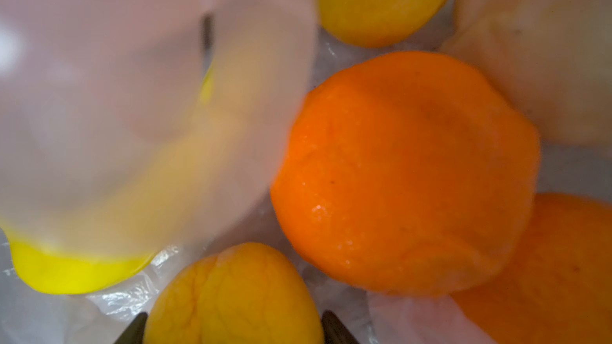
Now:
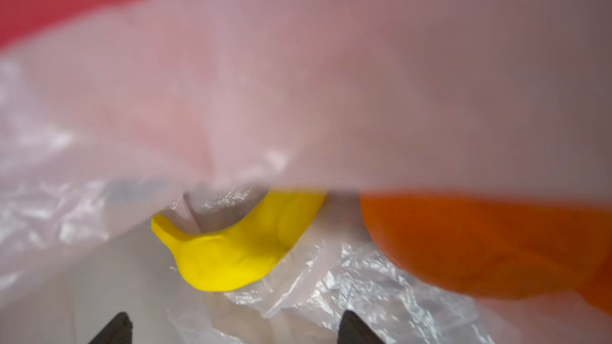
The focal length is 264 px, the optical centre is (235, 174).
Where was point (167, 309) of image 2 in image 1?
[3, 322]
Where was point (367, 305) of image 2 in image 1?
hidden
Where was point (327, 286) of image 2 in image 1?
hidden
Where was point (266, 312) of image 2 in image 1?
hidden
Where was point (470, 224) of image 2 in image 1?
[395, 202]
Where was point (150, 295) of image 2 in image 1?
out of view
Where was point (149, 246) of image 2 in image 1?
out of view
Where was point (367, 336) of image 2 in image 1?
on the gripper
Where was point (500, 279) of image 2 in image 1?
[418, 271]
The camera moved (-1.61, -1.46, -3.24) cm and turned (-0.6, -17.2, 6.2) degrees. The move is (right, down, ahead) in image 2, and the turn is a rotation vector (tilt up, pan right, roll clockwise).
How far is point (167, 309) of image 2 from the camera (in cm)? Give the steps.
Match in image 1: (3, 322)
Lens distortion: small, but non-square pixels can throw off triangulation
Estimated depth: about 20.1 cm
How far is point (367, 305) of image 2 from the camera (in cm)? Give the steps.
Match in image 1: hidden, so can't triangulate
Estimated depth: about 14.5 cm
